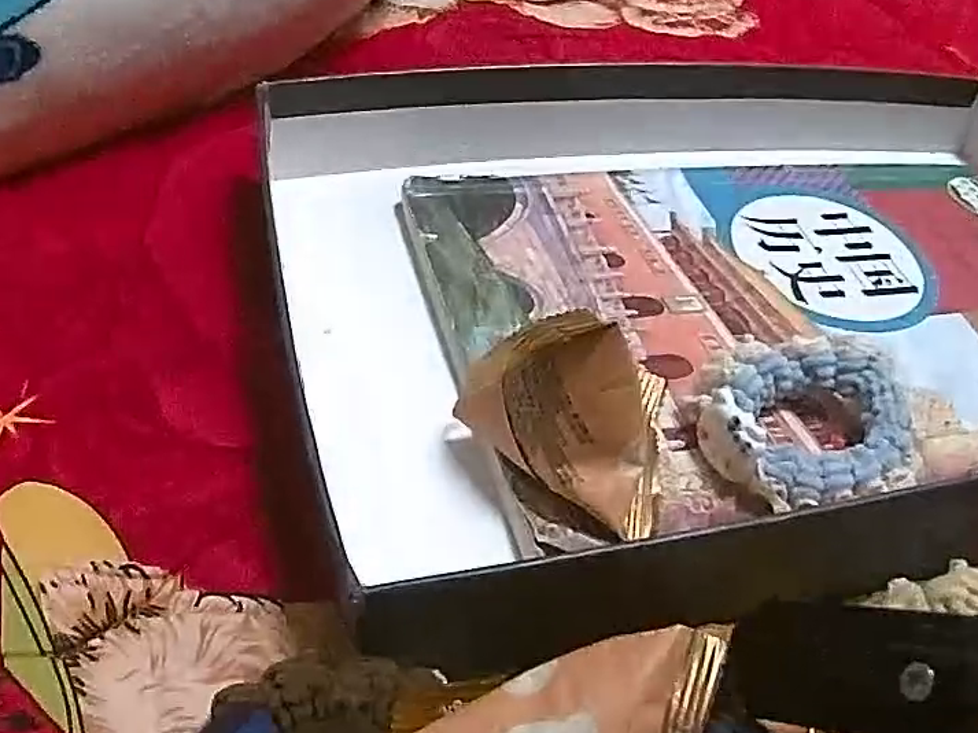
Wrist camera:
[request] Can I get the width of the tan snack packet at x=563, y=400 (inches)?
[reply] 1.9
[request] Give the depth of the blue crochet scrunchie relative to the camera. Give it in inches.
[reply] 10.7
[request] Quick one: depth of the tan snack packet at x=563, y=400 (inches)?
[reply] 9.0
